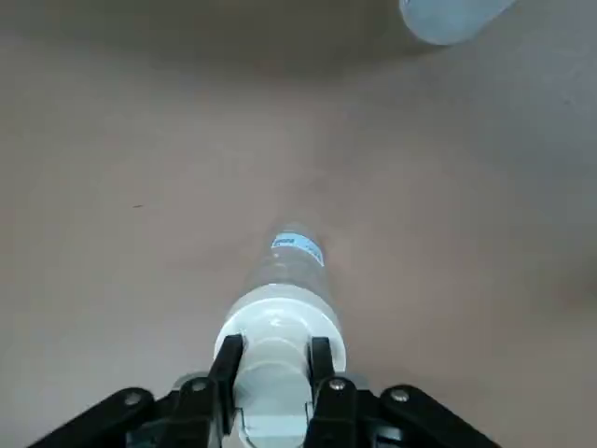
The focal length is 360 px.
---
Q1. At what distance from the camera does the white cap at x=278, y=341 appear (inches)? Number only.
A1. 5.5

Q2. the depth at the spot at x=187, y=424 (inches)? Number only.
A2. 3.4

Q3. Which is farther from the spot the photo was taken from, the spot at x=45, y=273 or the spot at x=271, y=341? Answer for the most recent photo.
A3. spot at x=45, y=273

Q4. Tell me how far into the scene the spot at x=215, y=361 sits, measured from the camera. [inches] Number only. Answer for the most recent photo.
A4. 5.1

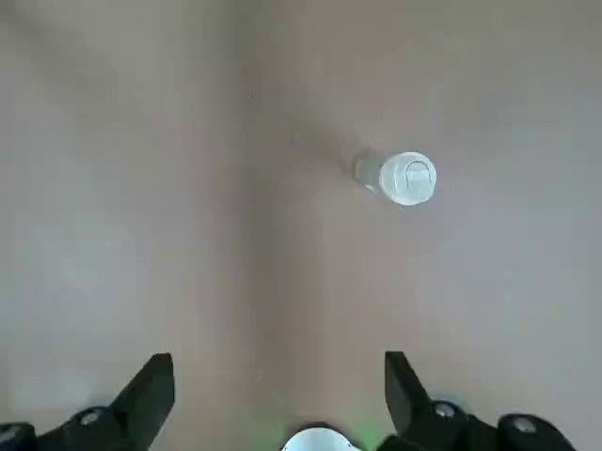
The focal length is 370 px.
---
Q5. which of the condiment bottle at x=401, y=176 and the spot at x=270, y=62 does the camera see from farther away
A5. spot at x=270, y=62

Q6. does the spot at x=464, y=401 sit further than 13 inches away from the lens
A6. Yes.

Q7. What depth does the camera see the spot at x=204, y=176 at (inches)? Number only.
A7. 24.8

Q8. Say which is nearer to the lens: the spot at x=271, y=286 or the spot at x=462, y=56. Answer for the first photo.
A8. spot at x=271, y=286

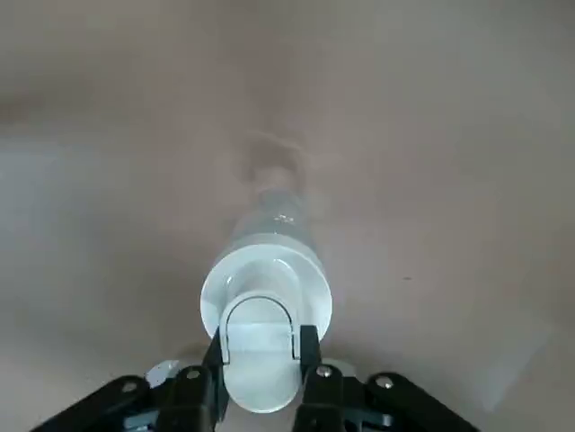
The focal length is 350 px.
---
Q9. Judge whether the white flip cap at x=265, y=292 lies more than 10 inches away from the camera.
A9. No.

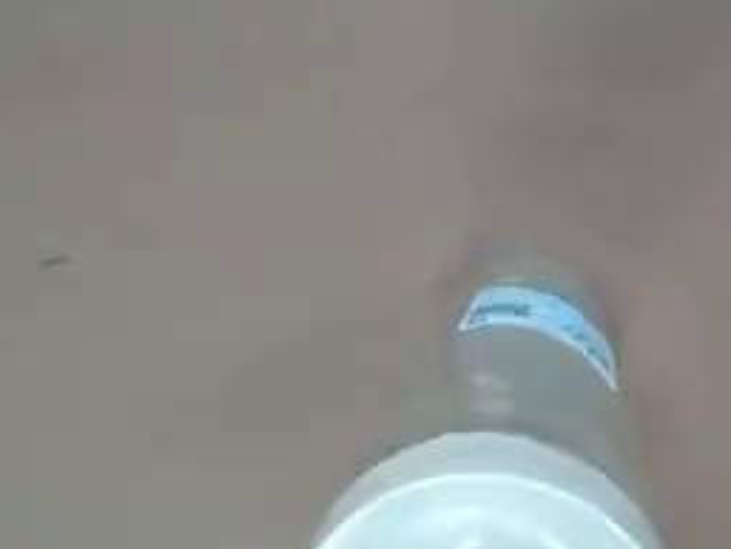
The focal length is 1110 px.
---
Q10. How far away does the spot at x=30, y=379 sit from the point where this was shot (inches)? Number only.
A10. 16.2

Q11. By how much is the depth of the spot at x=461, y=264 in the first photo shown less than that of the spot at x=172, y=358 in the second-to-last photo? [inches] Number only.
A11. 3.2

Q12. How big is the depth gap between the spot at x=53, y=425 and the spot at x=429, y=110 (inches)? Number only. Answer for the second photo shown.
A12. 4.8

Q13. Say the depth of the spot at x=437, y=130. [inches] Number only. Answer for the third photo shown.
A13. 15.4

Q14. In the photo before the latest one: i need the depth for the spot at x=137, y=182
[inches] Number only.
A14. 15.6

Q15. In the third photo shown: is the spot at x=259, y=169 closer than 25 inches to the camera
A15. Yes.

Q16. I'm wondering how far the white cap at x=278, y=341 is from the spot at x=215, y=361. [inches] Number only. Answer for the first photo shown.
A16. 1.0

